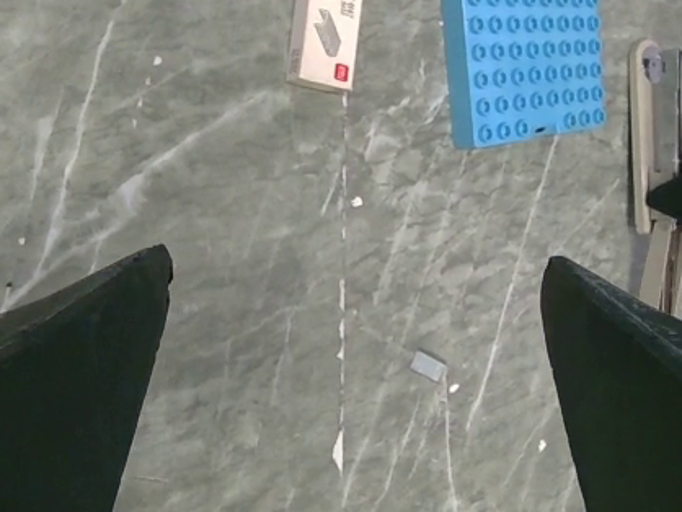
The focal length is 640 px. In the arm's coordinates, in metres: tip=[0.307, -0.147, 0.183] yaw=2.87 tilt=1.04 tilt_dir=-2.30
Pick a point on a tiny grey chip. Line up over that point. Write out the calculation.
Tiny grey chip: at (426, 366)
Where the gripper would land: (139, 226)
Error right in the image ~ 0.172 m
Error up in the image ~ -0.088 m
Image right, in the arm's axes = (cos(yaw), sin(yaw)) = (cos(2.87), sin(2.87)) = (-0.963, 0.268)
Image up, in the arm's axes = (-sin(yaw), cos(yaw)) = (-0.268, -0.963)
Move = error right * image right + error up * image up = 0.172 * (-0.963, 0.268) + (-0.088) * (-0.268, -0.963) = (-0.142, 0.131) m
New position = tip + move = (0.307, -0.147) + (-0.142, 0.131) = (0.165, -0.016) m
Length of the move = sqrt((-0.142)**2 + 0.131**2) = 0.193 m
Already lined up (within 0.02 m)? 0.193 >= 0.02, so no
